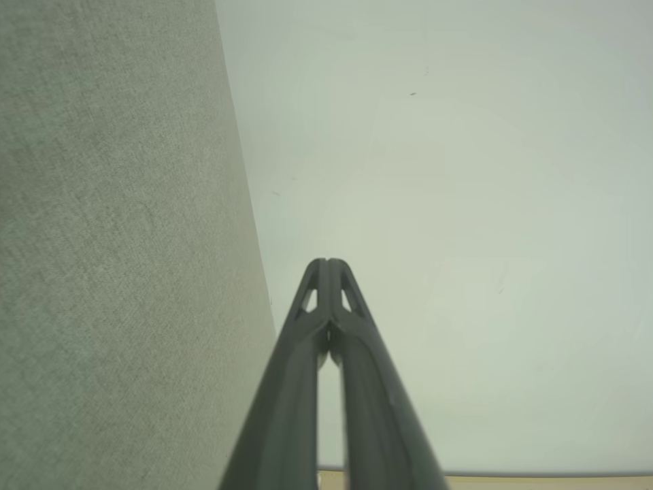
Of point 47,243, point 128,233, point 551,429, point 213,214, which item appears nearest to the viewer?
point 47,243

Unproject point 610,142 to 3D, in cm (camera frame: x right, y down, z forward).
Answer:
(48.8, -17.6, 56.6)

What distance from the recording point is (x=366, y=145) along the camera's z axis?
590mm

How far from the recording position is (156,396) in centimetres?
21.4

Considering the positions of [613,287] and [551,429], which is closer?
[613,287]

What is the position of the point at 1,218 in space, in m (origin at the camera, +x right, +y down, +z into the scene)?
(-0.118, -0.009, 0.113)

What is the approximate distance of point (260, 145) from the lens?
594 mm

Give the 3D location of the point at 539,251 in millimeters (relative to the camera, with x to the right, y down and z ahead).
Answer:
(445, 12, 705)

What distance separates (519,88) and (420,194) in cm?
23.1

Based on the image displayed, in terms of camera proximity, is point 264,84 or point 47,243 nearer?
point 47,243

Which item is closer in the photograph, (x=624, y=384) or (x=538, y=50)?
(x=538, y=50)

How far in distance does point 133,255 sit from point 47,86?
91mm

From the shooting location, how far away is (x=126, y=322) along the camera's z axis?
0.181m

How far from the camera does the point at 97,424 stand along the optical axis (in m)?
0.166

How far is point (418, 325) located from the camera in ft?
2.812

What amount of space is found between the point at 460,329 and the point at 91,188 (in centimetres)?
86.5

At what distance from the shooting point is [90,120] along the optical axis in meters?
0.150

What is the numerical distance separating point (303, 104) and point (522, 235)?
50.7 centimetres

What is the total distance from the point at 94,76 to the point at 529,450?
5.331 feet

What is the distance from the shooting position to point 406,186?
636 millimetres

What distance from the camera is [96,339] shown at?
16.1cm

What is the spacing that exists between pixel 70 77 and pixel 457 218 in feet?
2.153

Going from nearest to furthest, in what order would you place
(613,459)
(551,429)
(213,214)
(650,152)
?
(213,214) < (650,152) < (551,429) < (613,459)
